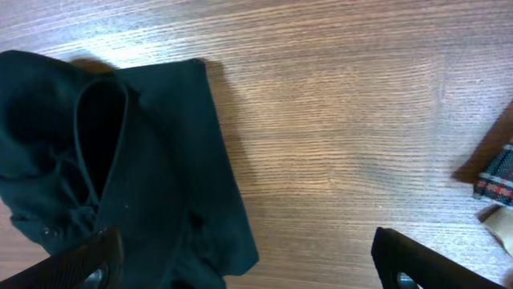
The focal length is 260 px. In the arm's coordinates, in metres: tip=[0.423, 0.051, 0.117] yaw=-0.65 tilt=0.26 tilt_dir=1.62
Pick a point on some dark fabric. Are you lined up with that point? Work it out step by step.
Dark fabric: pixel (97, 179)
Spot straight below the gripper: (280, 152)
Offset right in the image ≈ -0.144 m
Offset up in the image ≈ -0.020 m
Image right, in the arm's axes = (cos(yaw), sin(yaw)) = (cos(-0.65), sin(-0.65)) = (0.796, -0.605)
Image up, in the arm's axes = (-sin(yaw), cos(yaw)) = (0.605, 0.796)
Move = offset right × image right + offset up × image up = -0.144 × (0.796, -0.605) + (-0.020) × (0.605, 0.796) = (-0.127, 0.071) m
New position = tip + move = (0.423, 0.051) + (-0.127, 0.071) = (0.296, 0.122) m
Length of the move = √((-0.127)² + 0.071²) = 0.145 m
Lined up (within 0.02 m)? 0.145 ≥ 0.02, so no
